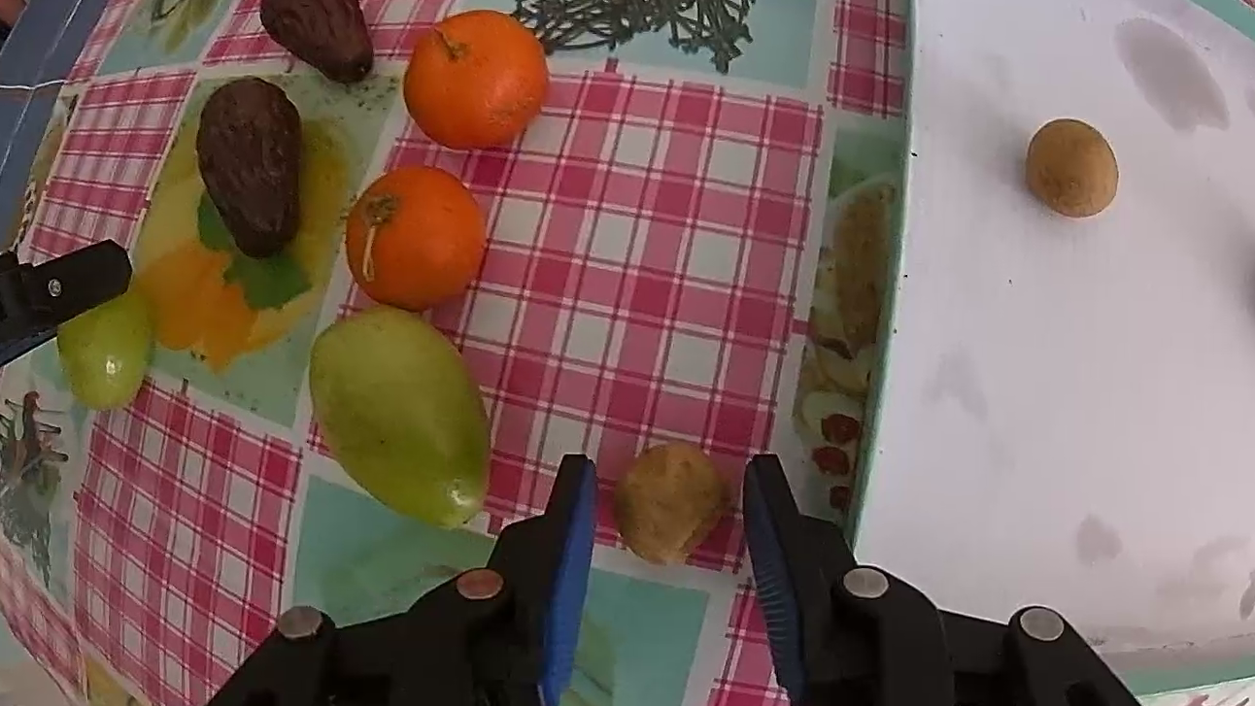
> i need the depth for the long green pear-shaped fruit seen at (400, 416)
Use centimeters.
11.3 centimeters.
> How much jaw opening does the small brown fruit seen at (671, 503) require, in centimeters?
2.6 centimeters.
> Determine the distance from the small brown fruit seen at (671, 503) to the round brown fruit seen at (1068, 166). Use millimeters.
127 millimeters.
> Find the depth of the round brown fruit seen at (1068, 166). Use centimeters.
12.3 centimeters.
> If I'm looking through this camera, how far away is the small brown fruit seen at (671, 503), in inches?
4.6 inches.
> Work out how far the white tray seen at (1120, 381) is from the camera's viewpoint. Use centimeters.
13.1 centimeters.
